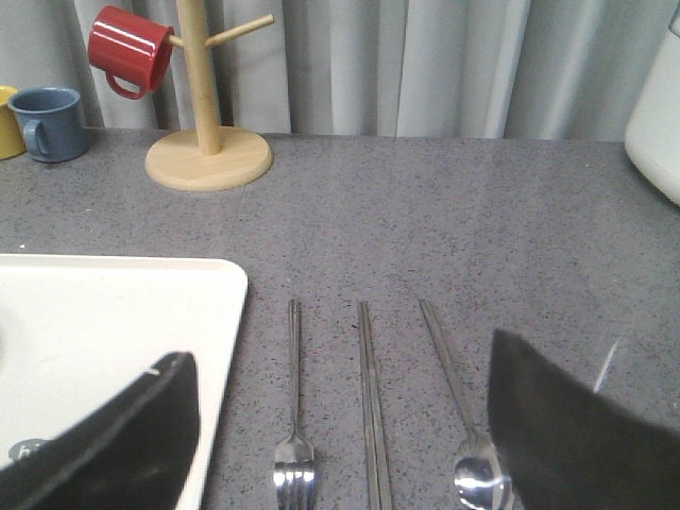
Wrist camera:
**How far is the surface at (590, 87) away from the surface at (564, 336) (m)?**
0.407 m

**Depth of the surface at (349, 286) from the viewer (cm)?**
46.8 cm

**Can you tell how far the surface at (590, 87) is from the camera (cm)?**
68.6 cm

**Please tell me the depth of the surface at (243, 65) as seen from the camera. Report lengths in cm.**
66.1 cm

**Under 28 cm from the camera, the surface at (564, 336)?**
no

